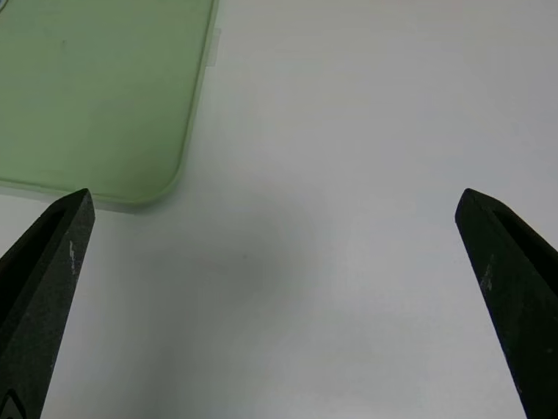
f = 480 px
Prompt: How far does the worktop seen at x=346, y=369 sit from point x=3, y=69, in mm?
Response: 311 millimetres

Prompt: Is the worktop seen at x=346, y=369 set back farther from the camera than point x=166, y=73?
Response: no

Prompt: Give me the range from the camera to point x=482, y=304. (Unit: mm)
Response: 298 millimetres

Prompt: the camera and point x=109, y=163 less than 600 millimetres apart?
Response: yes

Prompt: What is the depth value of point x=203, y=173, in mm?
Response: 314 millimetres

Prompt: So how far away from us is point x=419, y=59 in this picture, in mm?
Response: 339 millimetres

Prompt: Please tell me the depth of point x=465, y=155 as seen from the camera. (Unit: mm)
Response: 322 millimetres

